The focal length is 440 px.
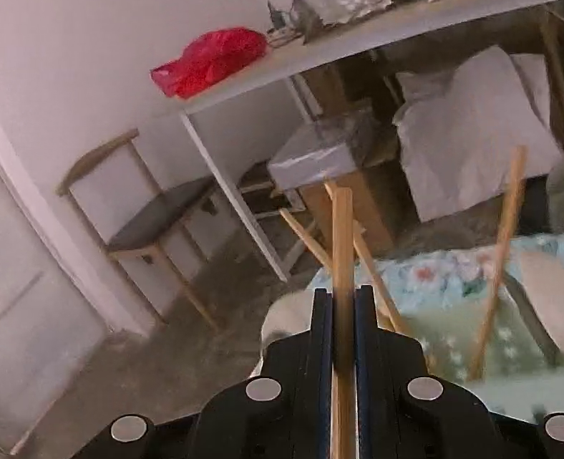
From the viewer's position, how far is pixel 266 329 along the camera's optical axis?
0.288 metres

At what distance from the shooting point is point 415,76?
1380 millimetres

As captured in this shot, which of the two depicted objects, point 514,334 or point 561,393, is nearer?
point 561,393

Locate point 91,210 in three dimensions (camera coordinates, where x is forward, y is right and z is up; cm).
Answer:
(157.1, -73.2, 5.9)

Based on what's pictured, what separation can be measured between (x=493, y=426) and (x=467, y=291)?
15.31 inches

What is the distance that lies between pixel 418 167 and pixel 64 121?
1.298 meters

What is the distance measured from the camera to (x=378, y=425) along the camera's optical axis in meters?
0.073

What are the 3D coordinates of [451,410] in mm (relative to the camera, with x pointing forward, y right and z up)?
(70, 29, -33)

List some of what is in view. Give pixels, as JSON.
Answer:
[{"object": "basket", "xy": [524, 356]}]

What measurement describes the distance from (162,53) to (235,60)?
2.813 ft

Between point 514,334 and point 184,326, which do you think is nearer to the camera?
point 514,334

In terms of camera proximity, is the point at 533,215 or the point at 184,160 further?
the point at 184,160

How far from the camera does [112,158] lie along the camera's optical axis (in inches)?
64.53

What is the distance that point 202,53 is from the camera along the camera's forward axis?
1.139 meters

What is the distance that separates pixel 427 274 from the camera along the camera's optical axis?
1.562ft

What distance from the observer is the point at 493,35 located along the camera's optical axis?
1.430m

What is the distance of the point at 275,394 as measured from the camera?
0.261 ft

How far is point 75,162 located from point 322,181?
949 millimetres
